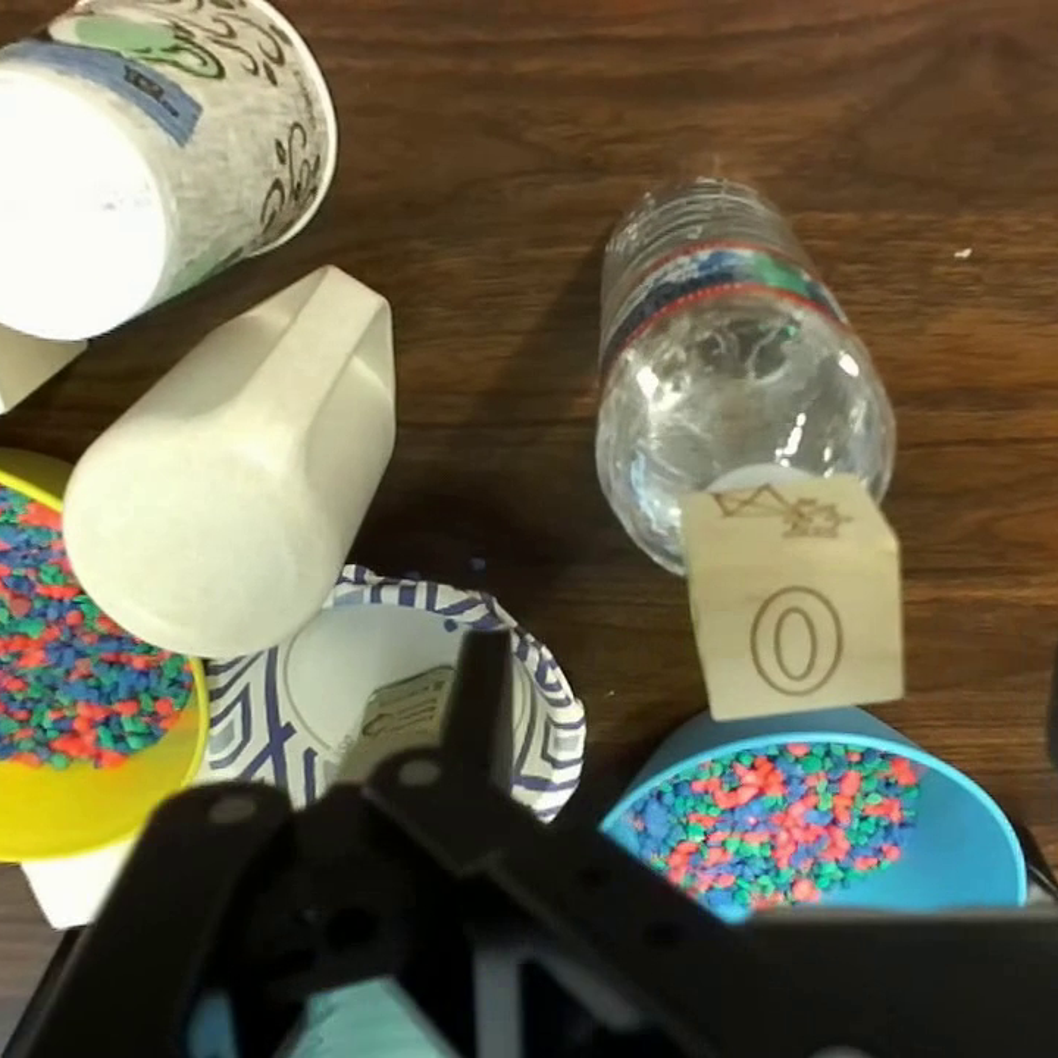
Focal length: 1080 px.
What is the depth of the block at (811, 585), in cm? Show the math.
Physical span ≈ 3.1 cm
Edges: (687, 598), (899, 577)
Apparent span = sqrt((899 - 687)^2 + (598 - 577)^2) = 213 px
Distance = focal length * physical span / apparent span = 1080 * 3.1 / 213 = 15.7 cm
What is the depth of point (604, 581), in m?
0.427
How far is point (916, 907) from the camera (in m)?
0.468
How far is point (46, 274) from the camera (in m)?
0.253
